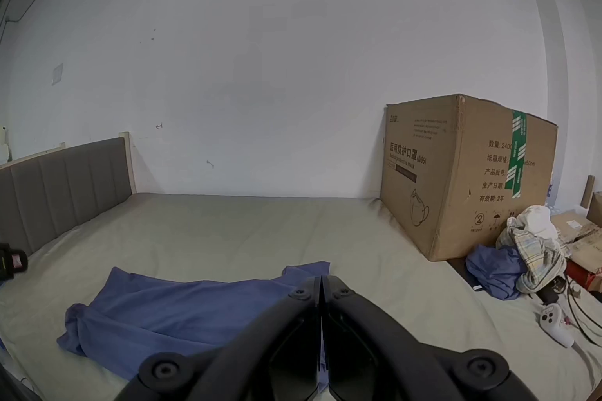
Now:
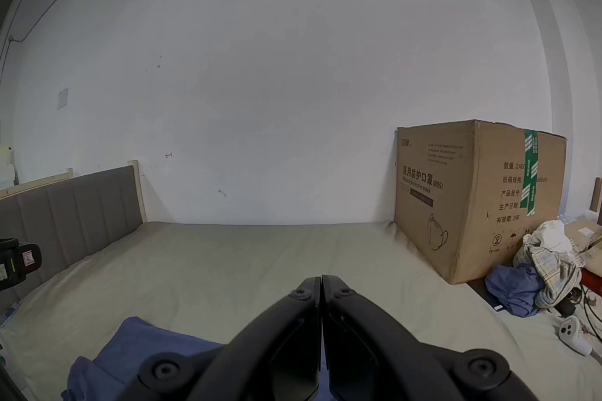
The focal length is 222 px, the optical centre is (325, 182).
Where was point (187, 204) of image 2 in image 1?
[175, 175]
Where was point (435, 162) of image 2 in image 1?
[420, 138]
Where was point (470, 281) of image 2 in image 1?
[450, 259]
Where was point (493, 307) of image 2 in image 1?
[472, 287]
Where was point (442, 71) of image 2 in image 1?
[436, 51]
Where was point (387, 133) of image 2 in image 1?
[376, 110]
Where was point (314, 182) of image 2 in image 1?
[301, 155]
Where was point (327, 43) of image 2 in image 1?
[320, 18]
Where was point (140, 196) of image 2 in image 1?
[130, 167]
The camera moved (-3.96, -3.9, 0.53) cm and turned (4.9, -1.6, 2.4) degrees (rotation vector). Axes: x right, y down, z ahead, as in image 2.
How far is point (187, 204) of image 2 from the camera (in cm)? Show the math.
In image 1: (175, 175)
Lens distortion: too large to triangulate
Depth by eye ≈ 112.3 cm
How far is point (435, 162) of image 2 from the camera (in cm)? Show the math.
In image 1: (420, 138)
Lens distortion: too large to triangulate
Depth by eye ≈ 73.2 cm
